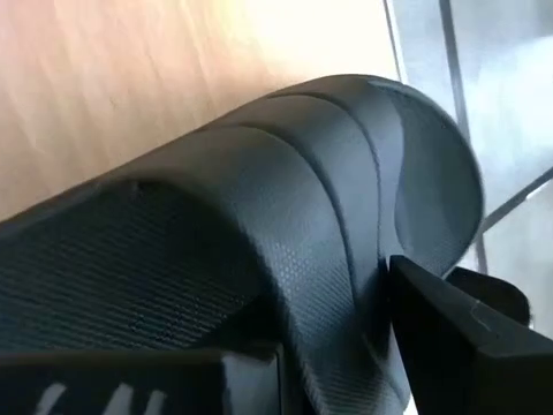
* **camera range to the spot at (134, 19) (inches):** 4.1
* **camera range to the spot at (146, 247) (inches):** 3.8
* **camera range to the spot at (207, 74) (inches):** 4.5
* **camera range to the spot at (469, 344) (inches):** 2.2
* **camera range to the spot at (13, 198) (inches):** 3.9
